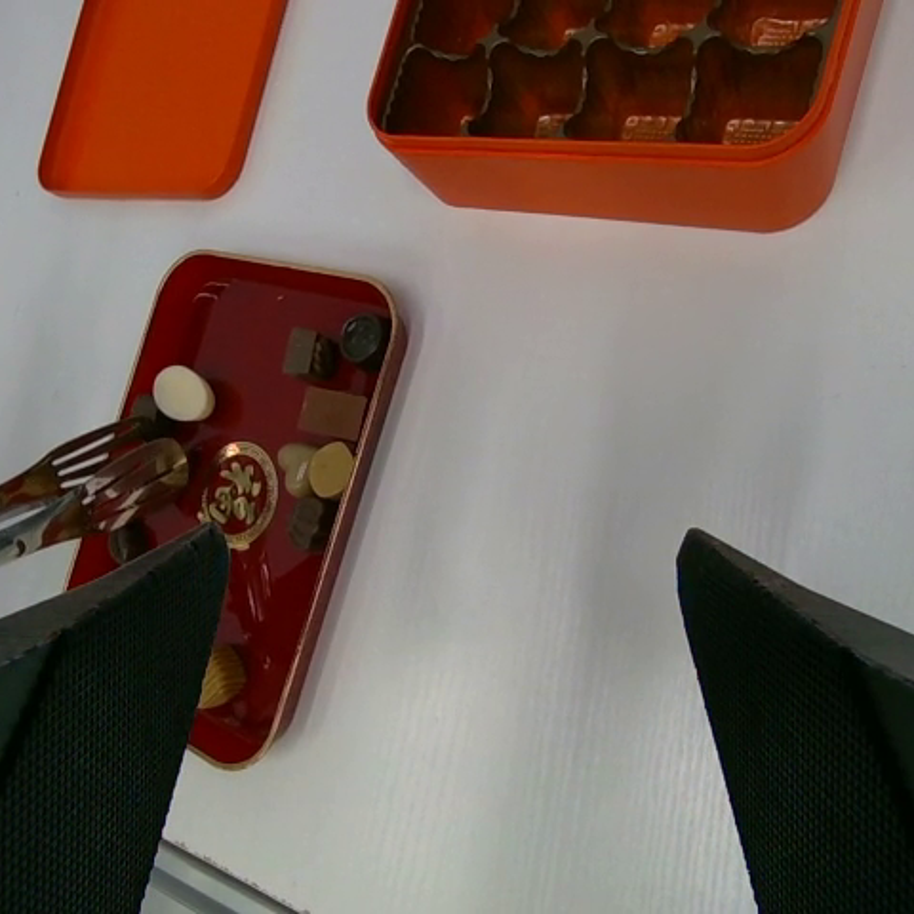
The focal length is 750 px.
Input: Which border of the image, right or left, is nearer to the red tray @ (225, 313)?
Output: left
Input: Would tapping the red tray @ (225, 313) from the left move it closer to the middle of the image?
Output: yes
